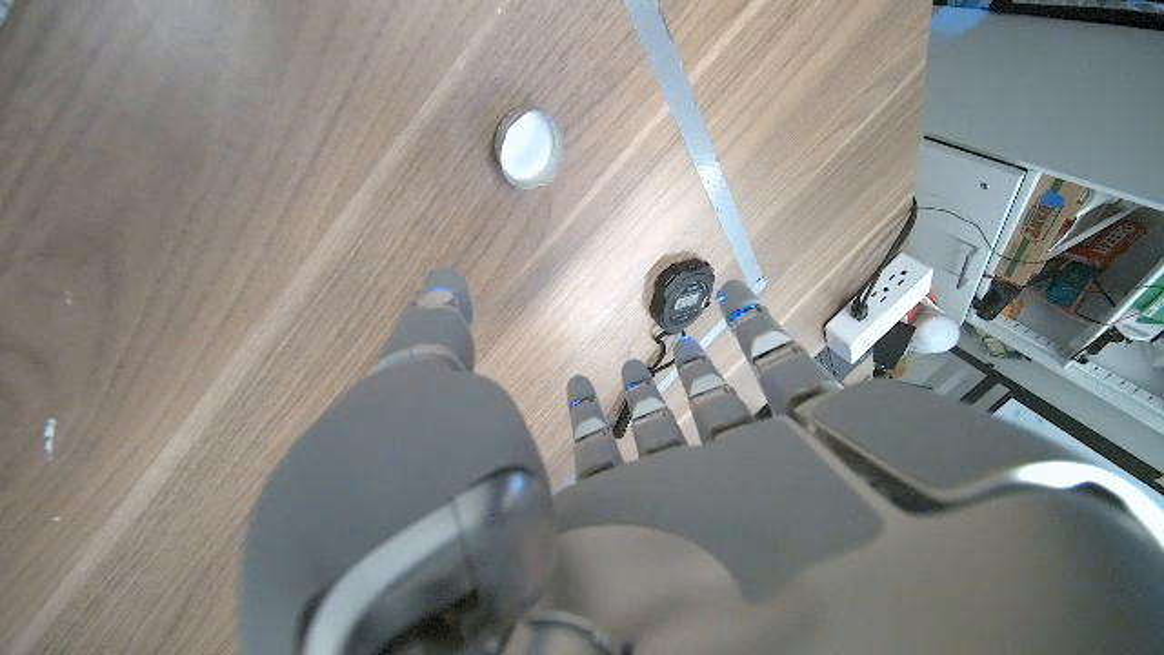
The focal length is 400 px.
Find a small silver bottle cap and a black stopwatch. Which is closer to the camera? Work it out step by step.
Small silver bottle cap: pixel (528, 148), depth ≈ 23.4 cm
Black stopwatch: pixel (688, 292), depth ≈ 36.2 cm
Compare the depths: 23.4 < 36.2
Closer to the camera: small silver bottle cap
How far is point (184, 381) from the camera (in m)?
0.224
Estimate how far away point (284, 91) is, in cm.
17.6
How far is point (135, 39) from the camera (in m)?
0.149
